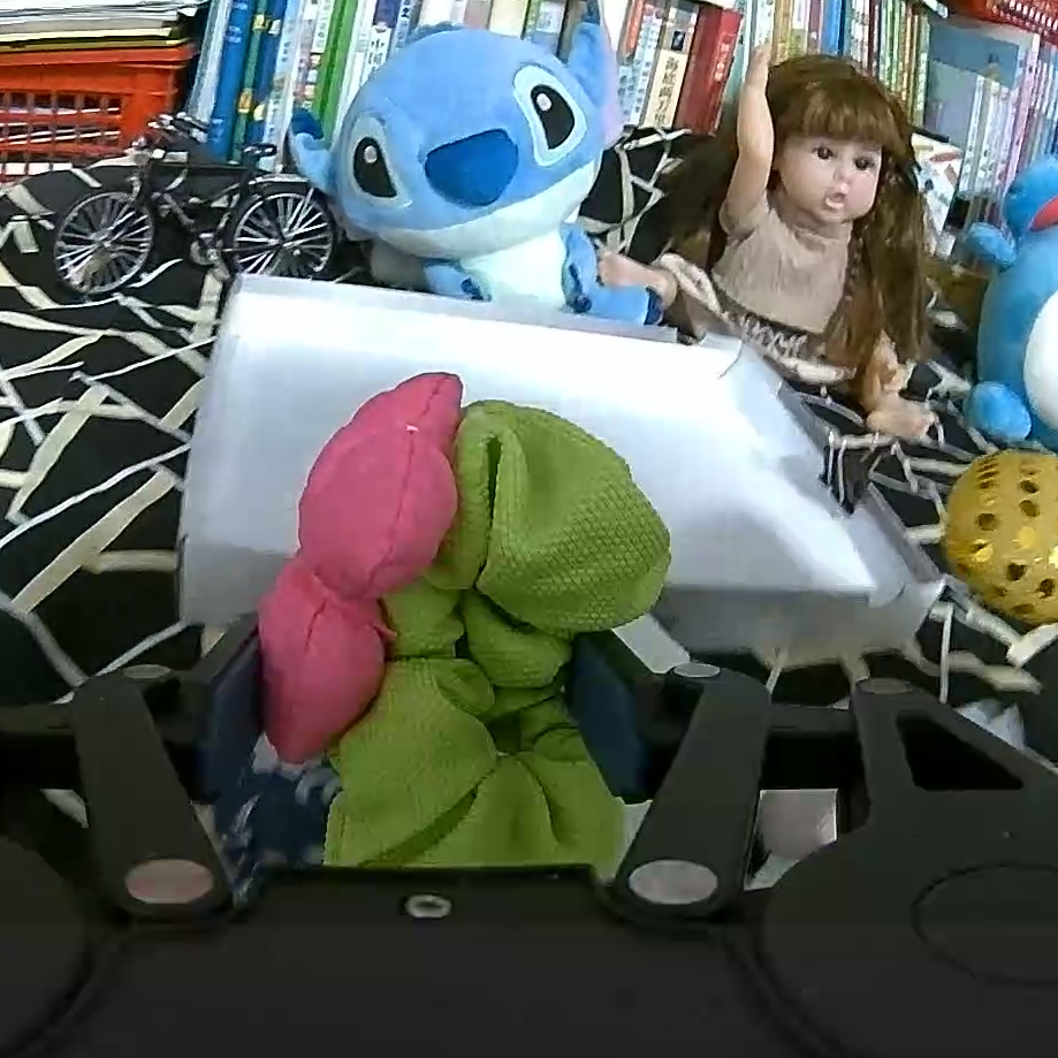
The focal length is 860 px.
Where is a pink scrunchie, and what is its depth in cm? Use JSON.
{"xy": [377, 507], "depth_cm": 11.8}
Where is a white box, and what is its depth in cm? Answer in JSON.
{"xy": [268, 398], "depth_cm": 39.9}
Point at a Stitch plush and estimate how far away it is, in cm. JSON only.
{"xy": [466, 149], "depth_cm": 41.4}
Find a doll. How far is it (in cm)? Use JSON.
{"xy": [799, 211], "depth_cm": 51.2}
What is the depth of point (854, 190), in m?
0.483
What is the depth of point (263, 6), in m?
0.475
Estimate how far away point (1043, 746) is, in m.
0.284
